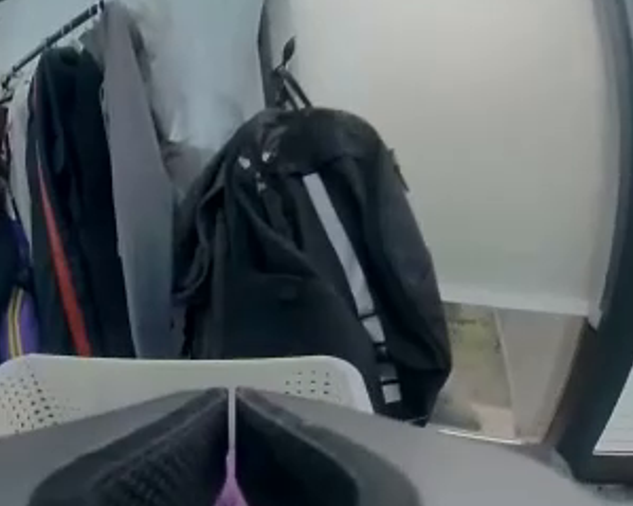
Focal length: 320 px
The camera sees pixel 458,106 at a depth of 80.1 cm.
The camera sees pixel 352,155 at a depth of 47.0 cm.
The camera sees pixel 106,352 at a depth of 52.7 cm.
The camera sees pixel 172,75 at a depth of 50.1 cm.
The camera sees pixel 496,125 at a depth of 78.3 cm.
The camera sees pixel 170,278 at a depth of 48.1 cm.
